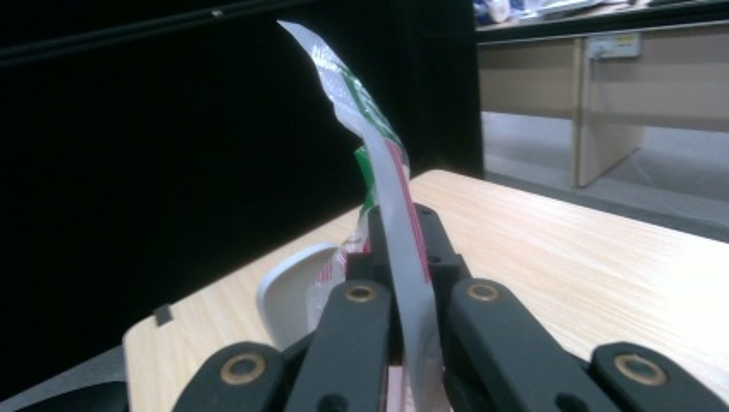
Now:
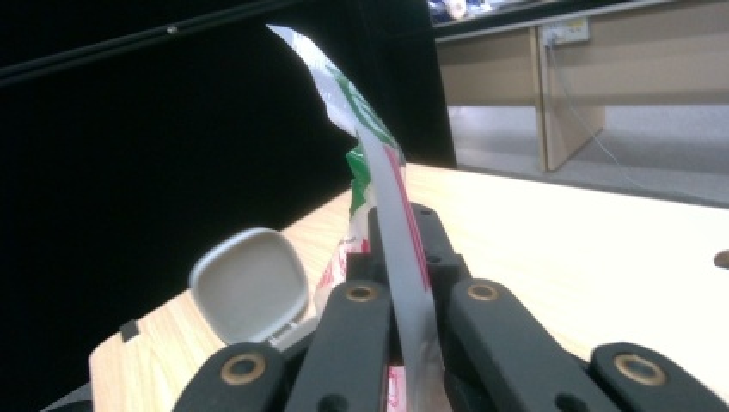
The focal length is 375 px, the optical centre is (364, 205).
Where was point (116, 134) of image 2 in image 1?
[155, 114]
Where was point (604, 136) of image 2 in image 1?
[639, 156]
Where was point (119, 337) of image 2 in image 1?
[152, 321]
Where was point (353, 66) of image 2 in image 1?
[386, 64]
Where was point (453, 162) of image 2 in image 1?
[480, 169]
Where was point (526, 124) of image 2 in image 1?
[561, 136]
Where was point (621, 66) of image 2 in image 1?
[669, 86]
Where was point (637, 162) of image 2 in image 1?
[673, 186]
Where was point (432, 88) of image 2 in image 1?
[469, 93]
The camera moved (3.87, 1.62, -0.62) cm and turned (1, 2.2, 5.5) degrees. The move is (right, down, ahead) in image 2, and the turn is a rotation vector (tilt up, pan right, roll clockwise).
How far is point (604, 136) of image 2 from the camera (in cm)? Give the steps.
Match in image 1: (639, 156)
Lens distortion: small
With the camera's turn undone = (639, 156) rotated by (-1, -2.2, -5.5) degrees = (611, 139)
Shift in x = 611 − 604 = 7 px, too small to triangulate
Depth ≈ 199.0 cm
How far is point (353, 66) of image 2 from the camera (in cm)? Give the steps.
Match in image 1: (386, 64)
Lens distortion: small
With the camera's turn undone = (386, 64) rotated by (-1, -2.2, -5.5) degrees = (358, 71)
Shift in x = 358 − 353 = 5 px, too small to triangulate
Depth ≈ 137.7 cm
